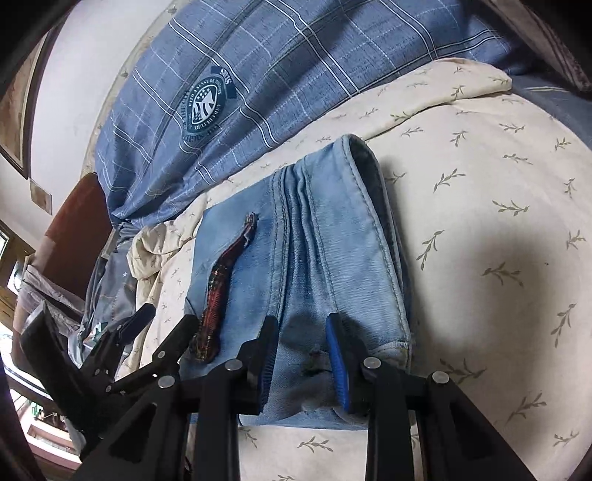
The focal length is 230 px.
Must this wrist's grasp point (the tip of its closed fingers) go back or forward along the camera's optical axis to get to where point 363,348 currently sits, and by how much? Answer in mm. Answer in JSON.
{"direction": "back", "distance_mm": 40}

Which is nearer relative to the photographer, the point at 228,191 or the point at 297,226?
the point at 297,226

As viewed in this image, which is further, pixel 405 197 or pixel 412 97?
pixel 412 97

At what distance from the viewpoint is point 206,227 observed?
8.90 inches

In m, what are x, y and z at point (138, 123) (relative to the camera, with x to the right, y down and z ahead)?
(-0.399, -0.342, 0.378)

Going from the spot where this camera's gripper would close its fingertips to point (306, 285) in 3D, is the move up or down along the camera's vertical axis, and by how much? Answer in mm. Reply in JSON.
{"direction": "up", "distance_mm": 22}

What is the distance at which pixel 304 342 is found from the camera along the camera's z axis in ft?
0.40

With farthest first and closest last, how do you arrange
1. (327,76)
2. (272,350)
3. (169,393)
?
1. (327,76)
2. (272,350)
3. (169,393)

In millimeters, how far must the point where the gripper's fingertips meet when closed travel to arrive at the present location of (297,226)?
63

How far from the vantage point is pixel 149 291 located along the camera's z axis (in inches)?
18.32

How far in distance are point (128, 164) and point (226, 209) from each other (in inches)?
21.01

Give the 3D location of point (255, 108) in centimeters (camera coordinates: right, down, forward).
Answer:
(-7.3, -25.4, 31.1)

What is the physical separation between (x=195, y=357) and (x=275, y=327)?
0.08 meters

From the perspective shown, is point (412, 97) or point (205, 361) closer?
point (205, 361)

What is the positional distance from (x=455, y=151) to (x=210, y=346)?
231 mm

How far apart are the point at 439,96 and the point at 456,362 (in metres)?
0.24

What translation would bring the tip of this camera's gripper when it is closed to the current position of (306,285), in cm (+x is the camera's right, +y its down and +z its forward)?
(0.3, -2.2, 0.6)

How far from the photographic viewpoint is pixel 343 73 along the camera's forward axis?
248 millimetres

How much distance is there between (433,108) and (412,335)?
218 mm

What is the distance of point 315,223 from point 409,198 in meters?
0.08

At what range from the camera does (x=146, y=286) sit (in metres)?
0.47

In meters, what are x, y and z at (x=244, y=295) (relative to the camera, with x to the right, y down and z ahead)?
(-0.038, 0.023, 0.151)

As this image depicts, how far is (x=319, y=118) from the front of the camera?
0.29m

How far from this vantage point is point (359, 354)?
0.09 m

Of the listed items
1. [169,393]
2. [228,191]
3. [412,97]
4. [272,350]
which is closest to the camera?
[169,393]

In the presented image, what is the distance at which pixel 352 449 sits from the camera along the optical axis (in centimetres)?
10.7

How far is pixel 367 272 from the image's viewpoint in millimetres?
113
